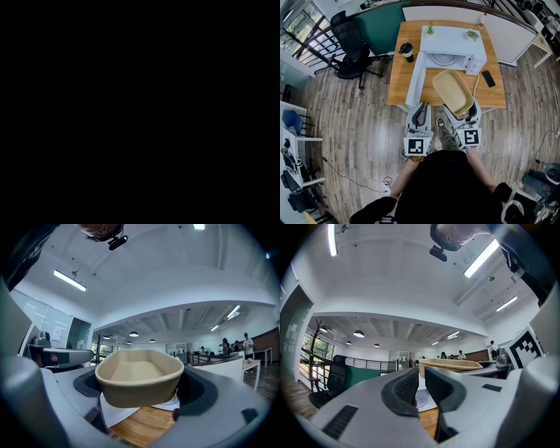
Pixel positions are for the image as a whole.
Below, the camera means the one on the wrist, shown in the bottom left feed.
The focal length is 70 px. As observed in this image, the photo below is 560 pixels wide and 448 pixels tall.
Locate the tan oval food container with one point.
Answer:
[139, 374]

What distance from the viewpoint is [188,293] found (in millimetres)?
1105

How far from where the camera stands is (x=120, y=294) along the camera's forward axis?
2.413 meters

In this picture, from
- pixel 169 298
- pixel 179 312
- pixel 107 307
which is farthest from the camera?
pixel 179 312

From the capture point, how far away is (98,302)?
293.8 cm

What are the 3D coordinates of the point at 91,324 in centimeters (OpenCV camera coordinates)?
(-229.1, -49.8, 268.5)

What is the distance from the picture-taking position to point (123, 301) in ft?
7.049

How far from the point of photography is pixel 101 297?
8.790 ft

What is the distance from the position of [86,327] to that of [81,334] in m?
0.491

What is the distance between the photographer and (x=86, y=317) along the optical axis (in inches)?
97.50

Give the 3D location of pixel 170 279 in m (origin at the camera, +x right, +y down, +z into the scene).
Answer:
(0.810, -1.526, 1.407)

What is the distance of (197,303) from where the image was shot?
100.8 cm

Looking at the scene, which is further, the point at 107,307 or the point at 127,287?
the point at 107,307

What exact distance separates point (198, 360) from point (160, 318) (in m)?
3.450

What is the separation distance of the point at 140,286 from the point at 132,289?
13.97 inches

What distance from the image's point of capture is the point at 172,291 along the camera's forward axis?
1.308m

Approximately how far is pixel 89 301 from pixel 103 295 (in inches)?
32.54

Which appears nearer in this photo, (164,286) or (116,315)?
(164,286)
